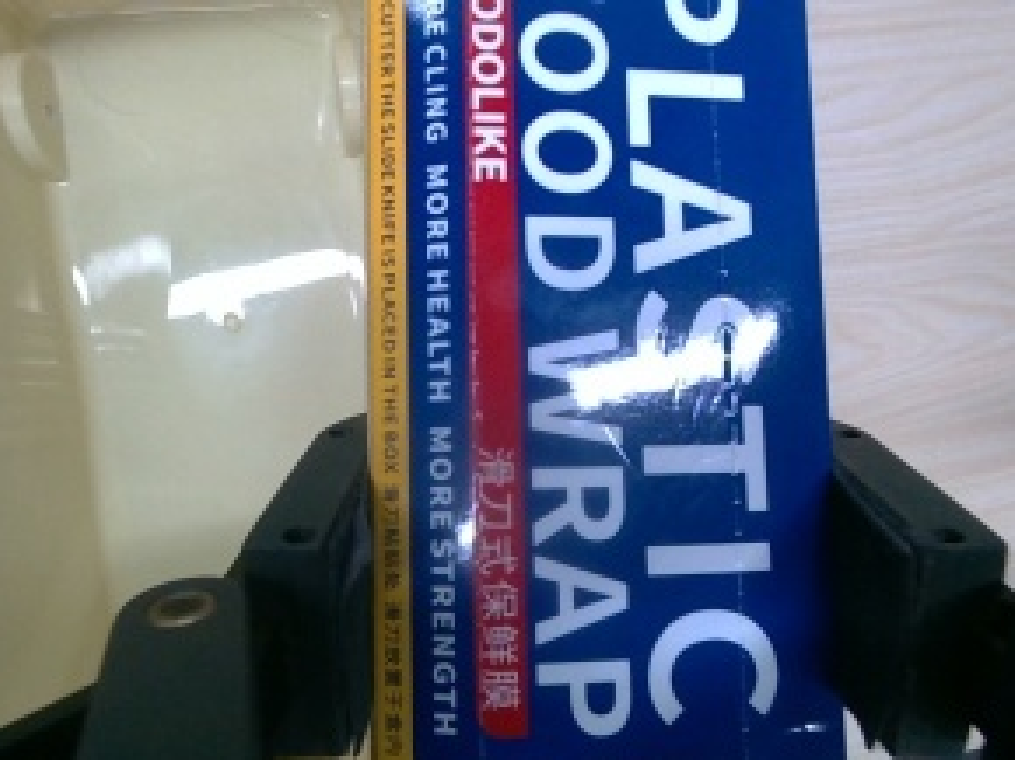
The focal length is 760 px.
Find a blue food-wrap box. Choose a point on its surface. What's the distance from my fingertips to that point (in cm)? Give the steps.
Where the fingertips would meet: at (580, 464), depth: about 11.2 cm
Blue food-wrap box: at (600, 411), depth: about 8.7 cm
Ahead = object depth - fingertip depth = 8.7 - 11.2 = -2.5 cm
Right of the fingertips: about 0.0 cm
Down from the fingertips: about -0.7 cm
Distance = sqrt(ahead^2 + right^2 + down^2) = sqrt((-2.5)^2 + 0.0^2 + (-0.7)^2) = 2.6 cm
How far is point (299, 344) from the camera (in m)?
0.352
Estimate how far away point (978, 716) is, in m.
0.073
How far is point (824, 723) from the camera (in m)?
0.084
